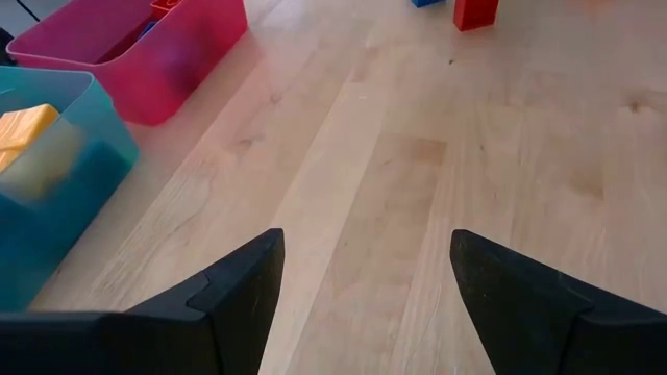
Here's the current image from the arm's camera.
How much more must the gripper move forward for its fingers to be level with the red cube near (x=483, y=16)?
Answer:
23.8 centimeters.
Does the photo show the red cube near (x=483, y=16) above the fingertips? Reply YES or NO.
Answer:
YES.
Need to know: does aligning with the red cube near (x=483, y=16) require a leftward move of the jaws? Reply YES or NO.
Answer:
NO
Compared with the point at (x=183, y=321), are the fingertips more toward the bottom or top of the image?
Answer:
Top.
